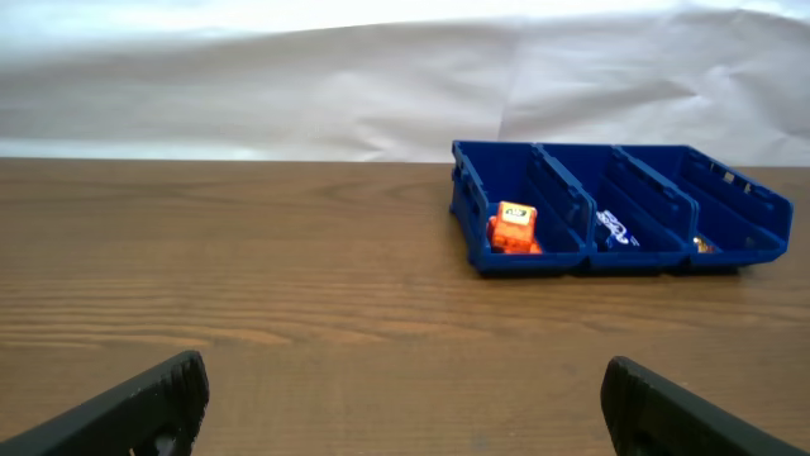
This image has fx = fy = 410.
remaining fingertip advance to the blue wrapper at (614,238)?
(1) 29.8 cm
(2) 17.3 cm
1
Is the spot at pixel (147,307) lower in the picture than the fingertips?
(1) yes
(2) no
2
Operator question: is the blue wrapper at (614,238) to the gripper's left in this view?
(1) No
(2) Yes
1
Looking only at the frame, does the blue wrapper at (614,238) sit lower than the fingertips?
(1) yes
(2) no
2
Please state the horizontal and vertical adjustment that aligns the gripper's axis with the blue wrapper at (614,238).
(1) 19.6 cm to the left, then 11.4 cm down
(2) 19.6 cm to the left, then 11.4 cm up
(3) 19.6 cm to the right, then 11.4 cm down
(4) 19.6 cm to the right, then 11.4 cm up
3
